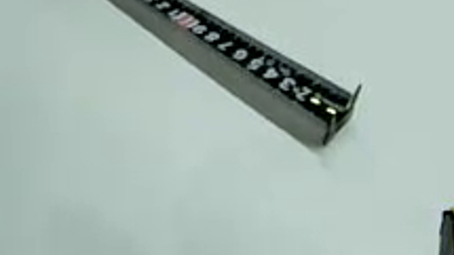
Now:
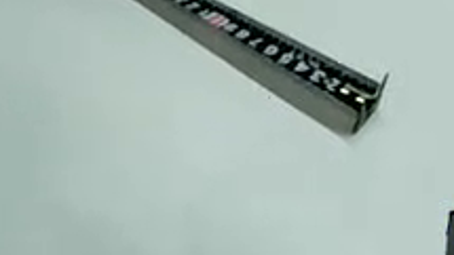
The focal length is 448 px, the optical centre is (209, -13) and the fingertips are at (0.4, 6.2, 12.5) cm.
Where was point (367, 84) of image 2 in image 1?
[339, 95]
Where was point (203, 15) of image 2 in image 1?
[173, 16]
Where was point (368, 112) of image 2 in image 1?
[338, 125]
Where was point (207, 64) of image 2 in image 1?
[177, 66]
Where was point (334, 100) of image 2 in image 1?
[304, 110]
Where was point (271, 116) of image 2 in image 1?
[242, 122]
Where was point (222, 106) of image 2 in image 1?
[189, 111]
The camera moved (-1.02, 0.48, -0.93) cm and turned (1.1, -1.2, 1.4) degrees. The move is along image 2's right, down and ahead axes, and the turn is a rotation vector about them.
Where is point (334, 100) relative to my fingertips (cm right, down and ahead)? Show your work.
In image 1: (304, 110)
Lens distortion: small
Corrected for the turn = (304, 110) rotated by (-1.1, 1.2, -1.4) degrees = (318, 117)
Disparity in y = 117 - 100 = 17 px
Pixels from centre = 117 - (-13) = 130 px
Depth = (focal length * move down - pixels from centre * move ahead) / disparity = (448 * 0.48 - 130 * (-0.93)) / 17 = (215.04 - (-120.9)) / 17 = 335.94 / 17 = 19.8 cm
Right of the camera ~ 5.8 cm
Down from the camera ~ 5.2 cm
From the fingertips = (right, down, depth) - fingertips = (5.8, 5.2, 19.8) - (0.4, 6.2, 12.5) = (5.4, -1.0, 7.3) cm
Between the fingers? no
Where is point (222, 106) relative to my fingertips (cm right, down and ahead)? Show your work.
In image 1: (189, 111)
Lens distortion: small
Corrected for the turn = (189, 111) rotated by (-1.1, 1.2, -1.4) degrees = (201, 121)
Disparity in x = 201 - 222 = -21 px
Pixels from centre = 201 - 209 = -8 px
Depth = (focal length * move right - pixels from centre * move ahead) / disparity = (448 * (-1.02) - (-8) * (-0.93)) / (-21) = (-456.96 - 7.44) / (-21) = -464.4 / (-21) = 22.1 cm
Right of the camera = (x - centre x) * depth / focal length = (222 - 209) * 22.1 / 448 = 0.6 cm
Down from the camera = (y - centre y) * depth / focal length = (106 - (-13)) * 22.1 / 448 = 5.9 cm
From the fingertips = (right, down, depth) - fingertips = (0.6, 5.9, 22.1) - (0.4, 6.2, 12.5) = (0.2, -0.3, 9.6) cm
Between the fingers? no
